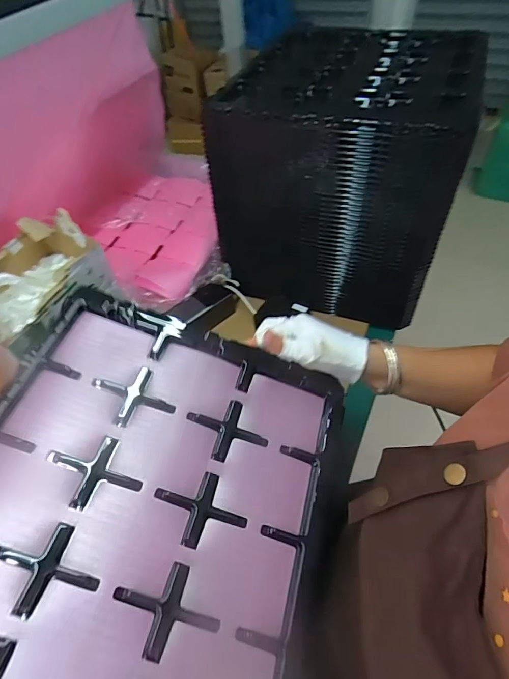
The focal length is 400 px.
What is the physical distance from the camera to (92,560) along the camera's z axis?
1.107ft

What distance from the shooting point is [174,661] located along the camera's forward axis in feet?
1.030

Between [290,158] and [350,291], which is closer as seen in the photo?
[290,158]

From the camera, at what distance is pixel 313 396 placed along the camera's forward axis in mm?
472

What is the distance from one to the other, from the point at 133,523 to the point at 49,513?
0.072 meters

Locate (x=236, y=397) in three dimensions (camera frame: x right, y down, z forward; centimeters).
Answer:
(-2.0, 6.5, 44.8)

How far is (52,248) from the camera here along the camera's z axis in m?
0.634

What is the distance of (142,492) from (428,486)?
25.2cm

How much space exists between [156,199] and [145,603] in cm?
79.2

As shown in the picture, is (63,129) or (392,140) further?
(63,129)

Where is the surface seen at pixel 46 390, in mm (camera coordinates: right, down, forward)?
(-211, 52, 404)

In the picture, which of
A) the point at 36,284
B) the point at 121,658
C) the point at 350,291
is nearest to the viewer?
the point at 121,658

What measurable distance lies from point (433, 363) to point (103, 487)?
1.222 ft

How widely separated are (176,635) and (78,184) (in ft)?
3.313

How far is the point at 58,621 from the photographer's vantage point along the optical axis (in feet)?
1.020

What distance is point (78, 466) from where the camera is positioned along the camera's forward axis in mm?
374

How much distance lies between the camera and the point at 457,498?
11.70 inches

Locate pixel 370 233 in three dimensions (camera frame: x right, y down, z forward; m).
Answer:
(0.175, -0.160, 0.604)

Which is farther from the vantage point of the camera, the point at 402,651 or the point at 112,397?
the point at 112,397

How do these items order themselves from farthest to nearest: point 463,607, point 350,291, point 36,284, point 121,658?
1. point 350,291
2. point 36,284
3. point 121,658
4. point 463,607

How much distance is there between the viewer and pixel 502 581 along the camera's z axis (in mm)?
249

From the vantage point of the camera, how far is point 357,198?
56.2 cm

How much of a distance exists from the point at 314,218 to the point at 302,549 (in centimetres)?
53.7
